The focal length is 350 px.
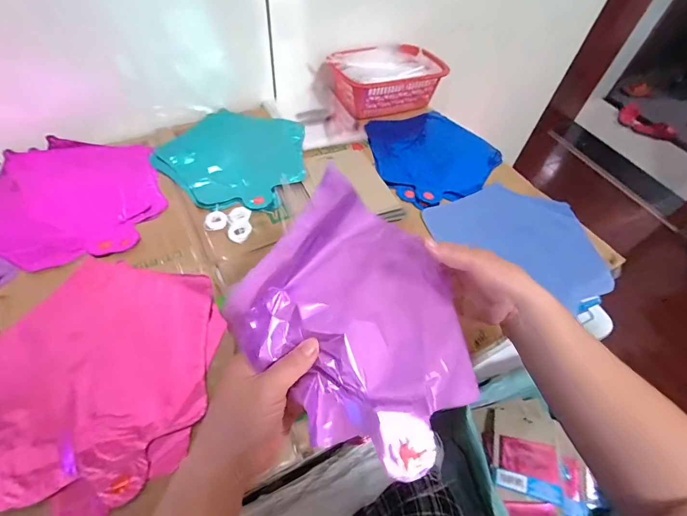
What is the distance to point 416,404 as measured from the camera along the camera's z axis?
273 mm

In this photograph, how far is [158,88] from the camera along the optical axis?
1.956 feet

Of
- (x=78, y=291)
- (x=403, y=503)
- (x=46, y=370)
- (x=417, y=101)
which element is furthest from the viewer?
(x=417, y=101)

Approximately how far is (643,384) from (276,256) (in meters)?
0.331

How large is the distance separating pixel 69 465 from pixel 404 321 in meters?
0.319

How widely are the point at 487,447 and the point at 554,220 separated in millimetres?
476

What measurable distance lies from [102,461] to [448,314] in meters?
0.335

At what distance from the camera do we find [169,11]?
553 mm

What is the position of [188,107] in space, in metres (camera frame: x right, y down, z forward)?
(-0.279, -0.271, 0.633)

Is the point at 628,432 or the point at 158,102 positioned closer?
the point at 628,432

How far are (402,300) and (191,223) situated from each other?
0.319 m

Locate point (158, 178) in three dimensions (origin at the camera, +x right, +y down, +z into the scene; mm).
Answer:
(-282, -122, 538)

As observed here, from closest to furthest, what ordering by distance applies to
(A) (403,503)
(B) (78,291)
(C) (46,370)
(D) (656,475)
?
(D) (656,475) → (C) (46,370) → (B) (78,291) → (A) (403,503)

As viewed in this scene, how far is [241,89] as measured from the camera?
0.659m

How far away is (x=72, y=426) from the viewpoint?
0.326 m

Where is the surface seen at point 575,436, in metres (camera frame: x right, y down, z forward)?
(0.211, 0.162, 0.320)

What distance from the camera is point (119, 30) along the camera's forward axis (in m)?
0.531

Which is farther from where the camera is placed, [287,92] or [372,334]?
[287,92]

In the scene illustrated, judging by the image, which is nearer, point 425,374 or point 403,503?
point 425,374

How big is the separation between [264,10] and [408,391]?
0.636 m

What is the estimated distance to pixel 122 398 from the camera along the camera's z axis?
1.129 feet

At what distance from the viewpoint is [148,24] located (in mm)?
547

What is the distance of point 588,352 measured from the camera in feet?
1.032
